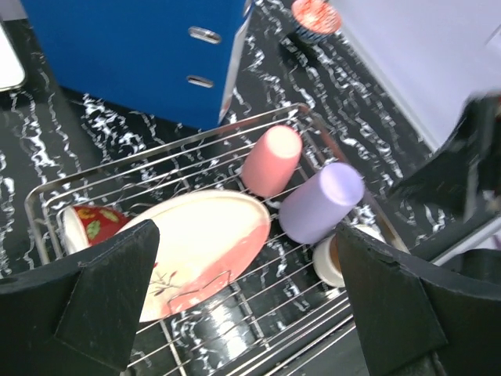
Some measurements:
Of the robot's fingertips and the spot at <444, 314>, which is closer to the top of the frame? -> The robot's fingertips.
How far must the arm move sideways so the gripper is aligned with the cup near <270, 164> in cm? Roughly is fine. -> Right: 3 centimeters.
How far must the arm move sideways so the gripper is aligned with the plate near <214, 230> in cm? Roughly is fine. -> Left: 4 centimeters.
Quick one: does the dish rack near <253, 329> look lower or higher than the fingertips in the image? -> Lower.
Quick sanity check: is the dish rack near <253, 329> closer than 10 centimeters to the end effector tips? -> No.
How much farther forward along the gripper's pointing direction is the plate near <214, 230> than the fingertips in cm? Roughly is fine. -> Approximately 10 centimeters.
